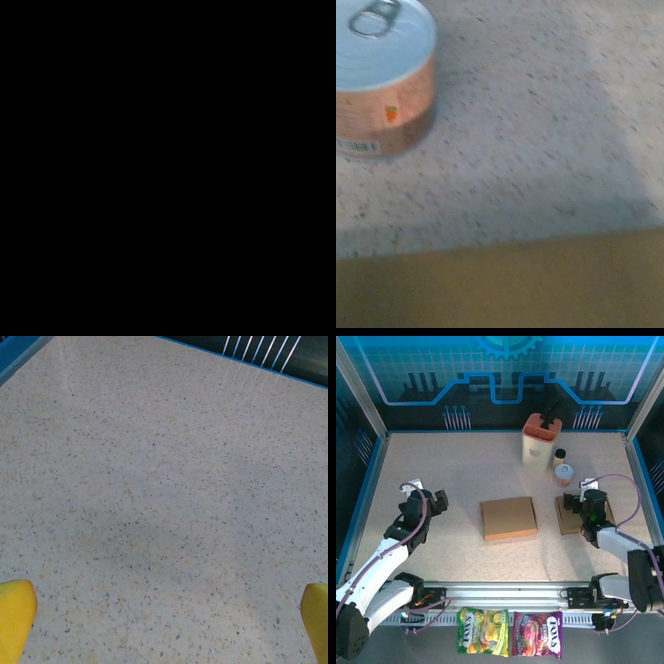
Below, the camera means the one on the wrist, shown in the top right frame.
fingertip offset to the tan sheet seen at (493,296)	right by 5 mm, down by 46 mm, forward by 31 mm
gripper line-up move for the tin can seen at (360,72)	left by 53 mm, up by 23 mm
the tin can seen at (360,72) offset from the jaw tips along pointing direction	93 mm
